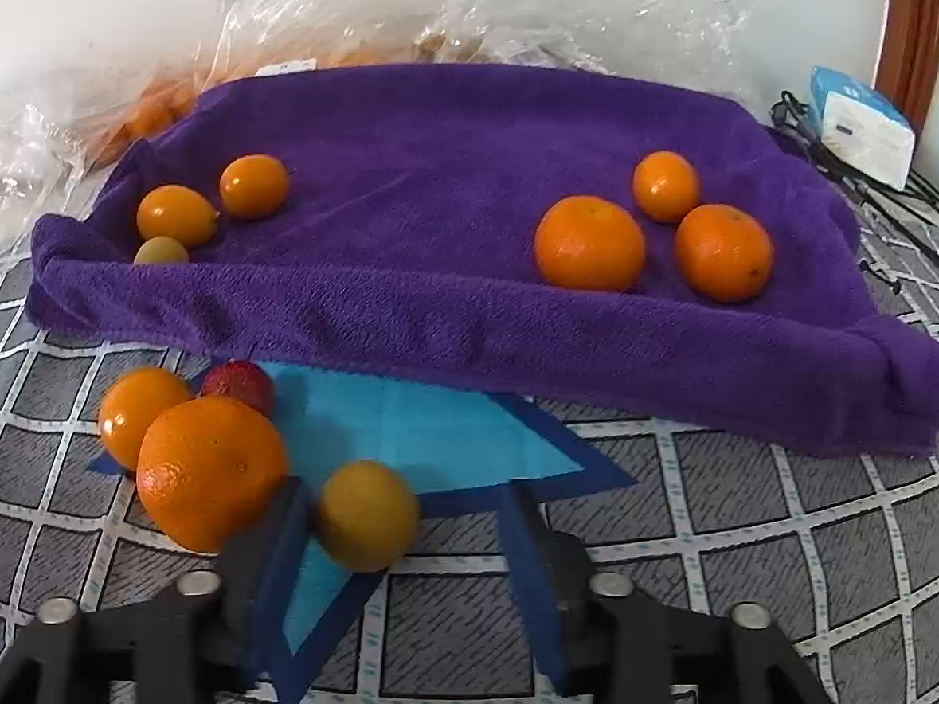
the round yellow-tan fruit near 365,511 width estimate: 2.5 cm
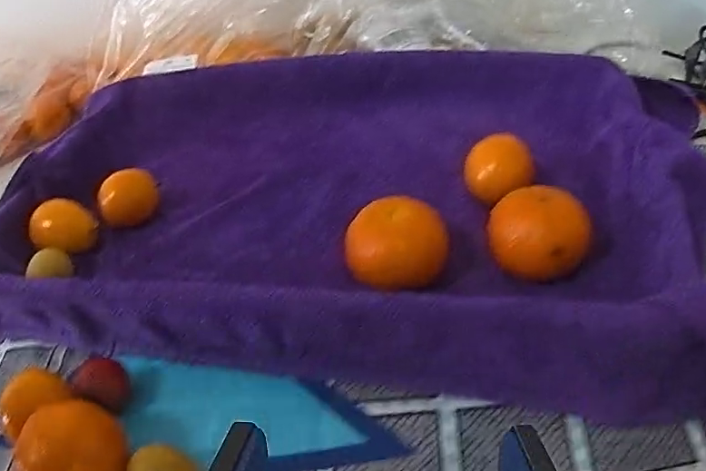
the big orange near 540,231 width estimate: 4.1 cm
